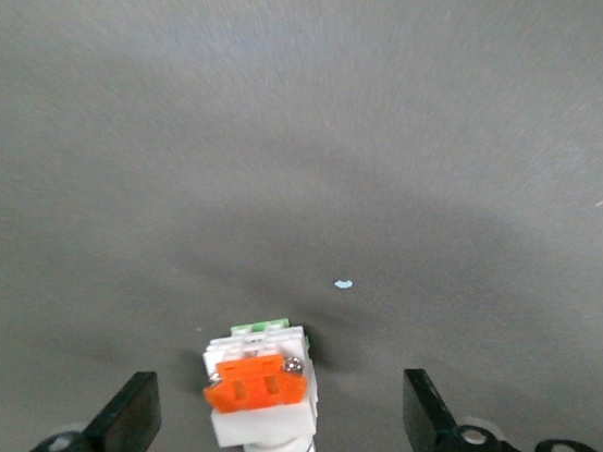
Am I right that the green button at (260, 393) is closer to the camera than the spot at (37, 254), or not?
yes
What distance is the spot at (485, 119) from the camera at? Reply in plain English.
The estimated depth of the spot at (485, 119) from the camera is 151 mm.
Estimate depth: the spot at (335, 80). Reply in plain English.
From the viewpoint of this photo, the spot at (335, 80) is 151 mm away.
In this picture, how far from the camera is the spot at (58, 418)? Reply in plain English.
The spot at (58, 418) sits 191 mm from the camera.
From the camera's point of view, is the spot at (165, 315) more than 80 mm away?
yes
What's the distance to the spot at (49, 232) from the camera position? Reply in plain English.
In camera coordinates, the spot at (49, 232) has a depth of 170 mm.
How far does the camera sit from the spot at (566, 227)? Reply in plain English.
In camera coordinates, the spot at (566, 227) has a depth of 158 mm.
